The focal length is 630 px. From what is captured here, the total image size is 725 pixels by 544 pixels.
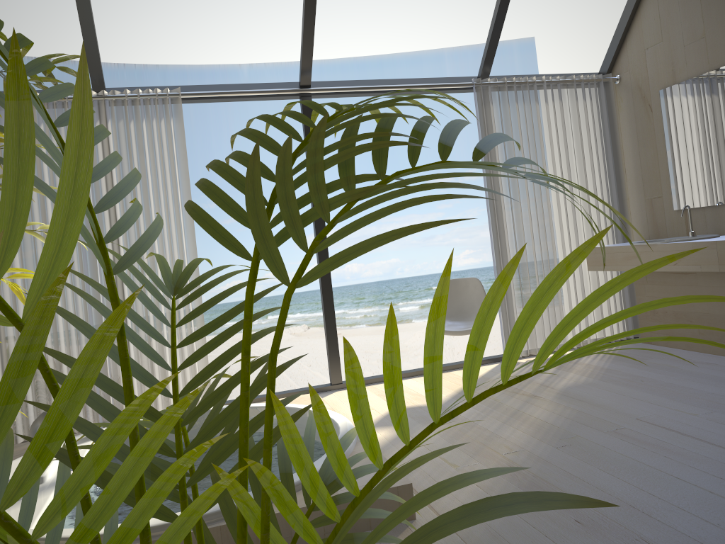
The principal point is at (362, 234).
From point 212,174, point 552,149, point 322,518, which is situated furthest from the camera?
point 212,174

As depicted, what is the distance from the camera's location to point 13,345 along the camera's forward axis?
3.73m

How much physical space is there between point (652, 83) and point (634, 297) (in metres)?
1.63

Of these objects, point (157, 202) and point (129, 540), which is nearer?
point (129, 540)

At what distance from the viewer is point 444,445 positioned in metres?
2.91

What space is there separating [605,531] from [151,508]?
187 cm

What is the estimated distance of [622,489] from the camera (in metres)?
2.22

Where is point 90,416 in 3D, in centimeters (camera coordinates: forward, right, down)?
(381, -165, 111)

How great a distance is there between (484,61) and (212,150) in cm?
1058

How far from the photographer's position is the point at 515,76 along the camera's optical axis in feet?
16.0

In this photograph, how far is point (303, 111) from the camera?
4.37 m

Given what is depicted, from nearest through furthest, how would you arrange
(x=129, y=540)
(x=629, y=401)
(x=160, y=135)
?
(x=129, y=540) < (x=629, y=401) < (x=160, y=135)

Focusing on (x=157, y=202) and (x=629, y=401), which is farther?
(x=157, y=202)

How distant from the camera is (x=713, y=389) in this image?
131 inches

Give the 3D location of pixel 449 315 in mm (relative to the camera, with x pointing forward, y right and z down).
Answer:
(4263, 595, 552)

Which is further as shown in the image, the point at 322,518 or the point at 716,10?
the point at 716,10

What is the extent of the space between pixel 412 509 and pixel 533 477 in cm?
217

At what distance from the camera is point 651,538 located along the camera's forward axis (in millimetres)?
1854

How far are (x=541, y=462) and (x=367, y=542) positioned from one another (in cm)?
233

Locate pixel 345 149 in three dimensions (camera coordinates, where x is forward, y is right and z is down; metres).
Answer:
(0.68, -0.02, -0.09)

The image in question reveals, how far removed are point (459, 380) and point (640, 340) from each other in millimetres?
3820

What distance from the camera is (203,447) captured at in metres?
0.42

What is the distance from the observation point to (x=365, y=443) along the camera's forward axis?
1.81 feet
